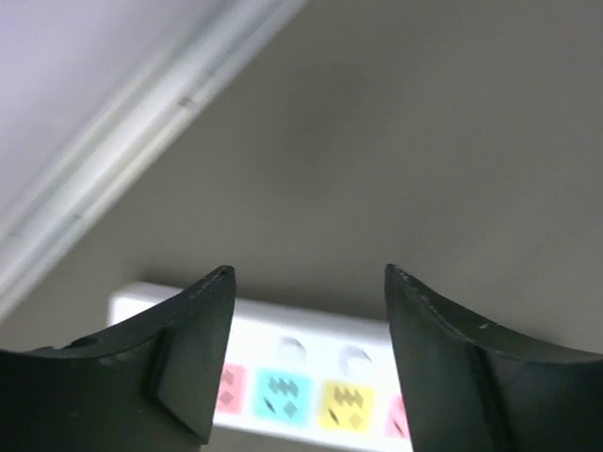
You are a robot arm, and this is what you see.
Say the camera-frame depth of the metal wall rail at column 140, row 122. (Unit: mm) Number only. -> 243
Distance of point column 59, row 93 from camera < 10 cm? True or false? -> false
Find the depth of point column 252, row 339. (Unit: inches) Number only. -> 9.0
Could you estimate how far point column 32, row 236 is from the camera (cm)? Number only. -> 25.4
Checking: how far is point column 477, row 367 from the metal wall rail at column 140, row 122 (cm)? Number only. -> 24.6
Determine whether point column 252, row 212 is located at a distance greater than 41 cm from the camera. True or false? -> false
